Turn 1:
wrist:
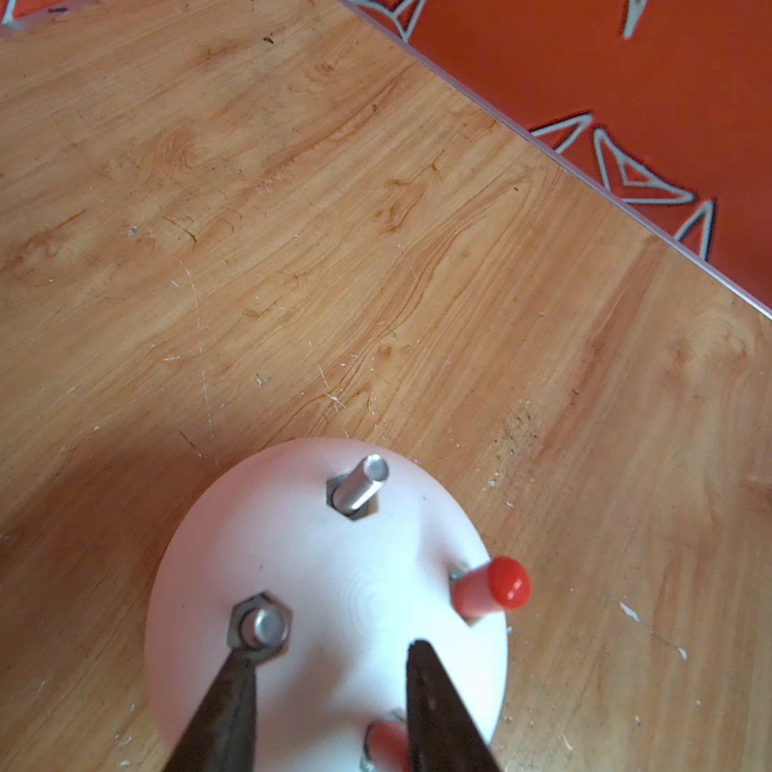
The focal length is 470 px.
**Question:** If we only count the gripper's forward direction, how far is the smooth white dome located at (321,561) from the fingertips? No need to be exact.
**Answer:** 1 inch

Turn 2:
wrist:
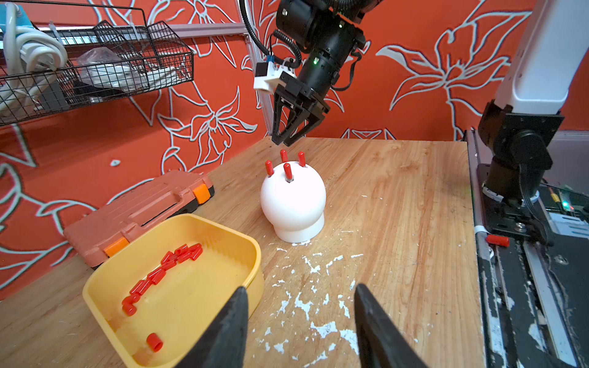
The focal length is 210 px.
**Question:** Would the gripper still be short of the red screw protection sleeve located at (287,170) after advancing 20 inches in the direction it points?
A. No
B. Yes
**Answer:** A. No

